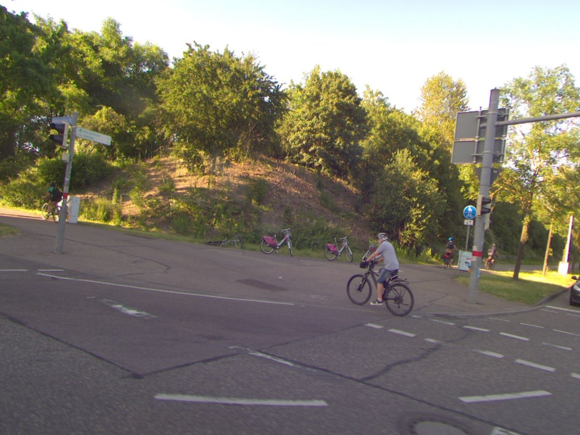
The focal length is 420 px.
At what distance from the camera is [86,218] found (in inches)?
867

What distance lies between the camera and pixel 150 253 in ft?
43.8

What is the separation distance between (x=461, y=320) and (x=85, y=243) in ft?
37.2

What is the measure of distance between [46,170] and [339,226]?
1803cm

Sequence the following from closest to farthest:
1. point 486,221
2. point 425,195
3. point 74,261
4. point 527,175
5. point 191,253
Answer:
point 74,261 → point 486,221 → point 191,253 → point 527,175 → point 425,195

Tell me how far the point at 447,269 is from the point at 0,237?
20.5 m

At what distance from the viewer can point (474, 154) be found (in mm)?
12566

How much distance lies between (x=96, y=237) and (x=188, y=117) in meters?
10.4

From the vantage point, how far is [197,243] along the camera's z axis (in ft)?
57.2

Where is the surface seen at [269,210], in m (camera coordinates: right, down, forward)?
(-1.10, -0.36, 23.71)

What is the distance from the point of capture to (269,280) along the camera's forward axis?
11.3m

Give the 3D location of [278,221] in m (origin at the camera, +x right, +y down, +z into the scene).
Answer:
(-0.57, 0.21, 22.65)

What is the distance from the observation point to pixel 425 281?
15.9 m

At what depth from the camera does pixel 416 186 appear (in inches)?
1114

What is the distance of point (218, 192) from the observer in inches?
879

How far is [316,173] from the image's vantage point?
3496cm

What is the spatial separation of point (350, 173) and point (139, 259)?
103 feet

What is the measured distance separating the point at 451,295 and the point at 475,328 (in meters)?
5.12

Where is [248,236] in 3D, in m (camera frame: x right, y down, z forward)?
(-1.97, 0.89, 20.01)

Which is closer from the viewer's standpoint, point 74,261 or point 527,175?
point 74,261

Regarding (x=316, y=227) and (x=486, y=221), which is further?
(x=316, y=227)

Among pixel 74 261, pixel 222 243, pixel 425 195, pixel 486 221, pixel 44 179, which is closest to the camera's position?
pixel 74 261

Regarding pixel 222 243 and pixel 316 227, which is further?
pixel 316 227
